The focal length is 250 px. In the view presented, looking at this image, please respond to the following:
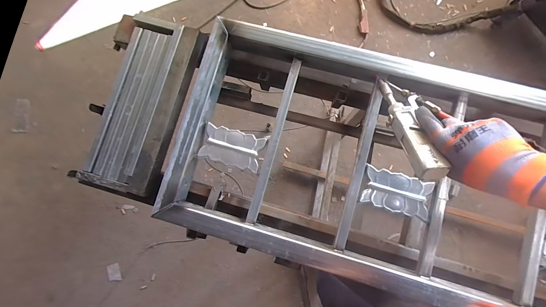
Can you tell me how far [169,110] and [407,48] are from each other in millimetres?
1488

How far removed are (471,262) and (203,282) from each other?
141.6 cm

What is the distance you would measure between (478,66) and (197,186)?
1.725 m

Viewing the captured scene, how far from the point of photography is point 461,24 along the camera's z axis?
4.803 ft

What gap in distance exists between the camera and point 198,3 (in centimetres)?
168.2

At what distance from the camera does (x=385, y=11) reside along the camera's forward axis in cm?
151.0

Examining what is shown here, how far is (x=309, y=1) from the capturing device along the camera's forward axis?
1594 millimetres

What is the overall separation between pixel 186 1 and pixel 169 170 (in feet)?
5.383

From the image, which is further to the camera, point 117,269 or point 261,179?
point 117,269

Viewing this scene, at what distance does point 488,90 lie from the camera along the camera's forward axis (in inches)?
19.26

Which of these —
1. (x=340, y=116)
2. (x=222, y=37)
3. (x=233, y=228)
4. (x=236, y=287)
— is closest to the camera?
(x=233, y=228)

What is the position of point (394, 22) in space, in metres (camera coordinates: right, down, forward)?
(0.733, -0.791, 1.509)

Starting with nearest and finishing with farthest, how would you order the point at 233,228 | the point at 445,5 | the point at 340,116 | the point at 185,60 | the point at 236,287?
the point at 233,228 < the point at 185,60 < the point at 340,116 < the point at 236,287 < the point at 445,5

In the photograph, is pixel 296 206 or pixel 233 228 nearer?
pixel 233 228

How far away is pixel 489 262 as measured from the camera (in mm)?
1270

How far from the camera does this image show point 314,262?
0.465m

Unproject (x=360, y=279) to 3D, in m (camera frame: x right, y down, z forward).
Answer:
(0.162, 0.234, 0.460)

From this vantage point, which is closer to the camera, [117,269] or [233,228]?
[233,228]

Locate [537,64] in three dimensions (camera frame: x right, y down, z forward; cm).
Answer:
(147.6, -49.7, 139.1)

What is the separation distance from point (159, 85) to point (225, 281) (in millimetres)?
1116

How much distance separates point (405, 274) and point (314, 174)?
0.913m

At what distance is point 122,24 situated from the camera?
659 mm

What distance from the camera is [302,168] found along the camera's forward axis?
1.366 metres
